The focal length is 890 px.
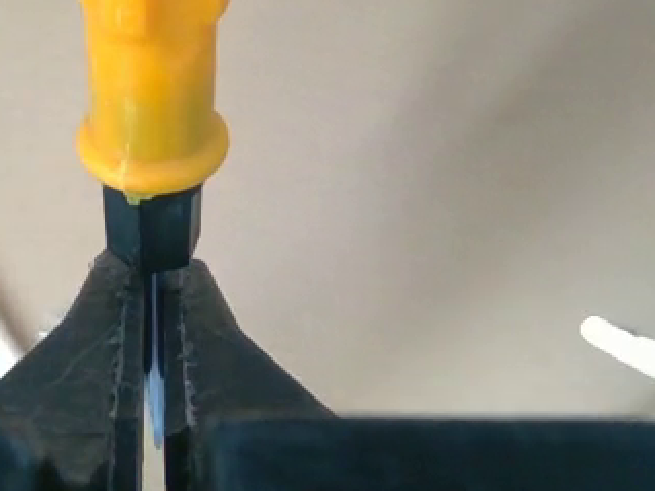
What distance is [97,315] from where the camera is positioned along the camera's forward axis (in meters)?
0.109

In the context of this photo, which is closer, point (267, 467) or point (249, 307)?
point (267, 467)

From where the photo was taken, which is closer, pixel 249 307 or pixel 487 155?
pixel 487 155

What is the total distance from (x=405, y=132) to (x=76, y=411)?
0.710 feet

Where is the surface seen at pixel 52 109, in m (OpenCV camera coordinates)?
(-0.100, -0.049, 0.311)

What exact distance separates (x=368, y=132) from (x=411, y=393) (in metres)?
0.088

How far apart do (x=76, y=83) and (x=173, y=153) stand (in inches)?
8.72

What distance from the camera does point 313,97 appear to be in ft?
0.951

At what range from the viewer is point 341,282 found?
303 mm

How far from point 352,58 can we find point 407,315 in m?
0.085

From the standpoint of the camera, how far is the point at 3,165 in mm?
322

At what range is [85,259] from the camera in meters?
0.323

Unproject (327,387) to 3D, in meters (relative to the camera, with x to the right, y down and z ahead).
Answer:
(-0.001, 0.048, 0.314)

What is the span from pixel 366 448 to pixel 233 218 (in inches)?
10.77

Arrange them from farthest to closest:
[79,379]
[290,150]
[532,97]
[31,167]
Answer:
[31,167]
[290,150]
[532,97]
[79,379]

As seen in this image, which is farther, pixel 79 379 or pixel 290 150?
pixel 290 150

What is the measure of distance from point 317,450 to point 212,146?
0.074 m

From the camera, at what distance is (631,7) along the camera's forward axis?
264 millimetres

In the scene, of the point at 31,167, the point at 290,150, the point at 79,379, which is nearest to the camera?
the point at 79,379

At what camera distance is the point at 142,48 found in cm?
9.1

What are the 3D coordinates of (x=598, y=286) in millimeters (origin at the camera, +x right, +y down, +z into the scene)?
(80, 11, 286)

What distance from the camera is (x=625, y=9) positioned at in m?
0.264

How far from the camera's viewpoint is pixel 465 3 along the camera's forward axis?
0.272 meters
